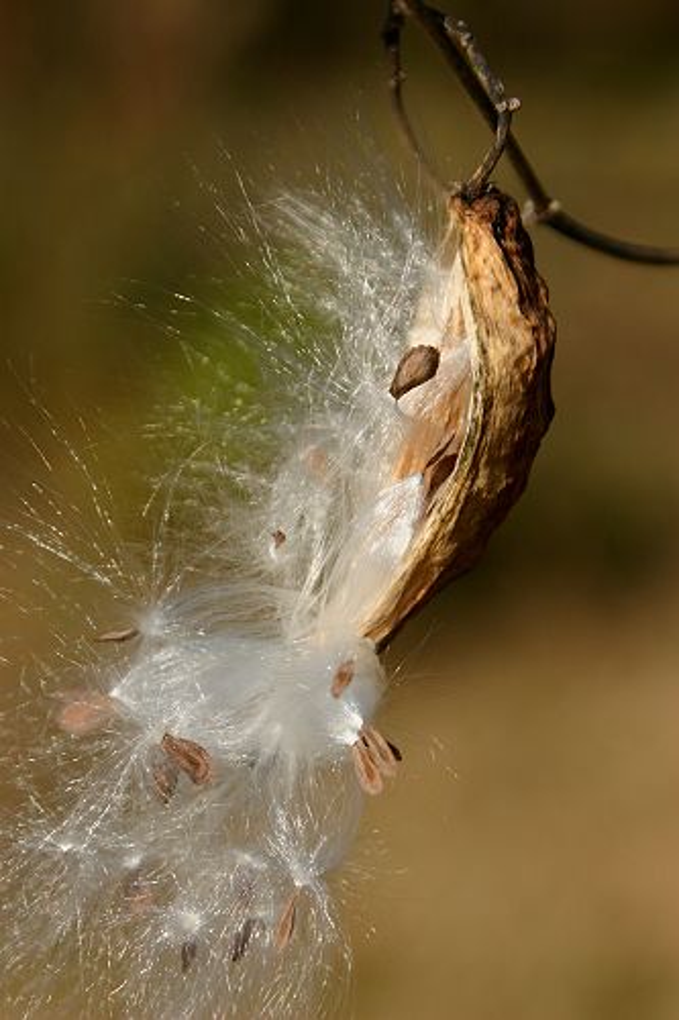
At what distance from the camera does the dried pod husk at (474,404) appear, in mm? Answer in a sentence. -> The distance between the lens and the dried pod husk at (474,404) is 388 millimeters.
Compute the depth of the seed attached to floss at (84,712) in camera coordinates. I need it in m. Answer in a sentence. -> Relative to the camera, the seed attached to floss at (84,712) sits at a depth of 0.423 meters.
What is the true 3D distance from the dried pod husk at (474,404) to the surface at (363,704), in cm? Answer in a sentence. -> From the dried pod husk at (474,404) to the surface at (363,704) it is 5.2 centimeters.
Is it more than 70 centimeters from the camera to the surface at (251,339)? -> No
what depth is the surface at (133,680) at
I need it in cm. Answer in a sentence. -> From the lens, the surface at (133,680) is about 42.0 centimeters away.
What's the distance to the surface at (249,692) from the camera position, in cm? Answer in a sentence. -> The distance between the lens and the surface at (249,692) is 41.4 centimeters.
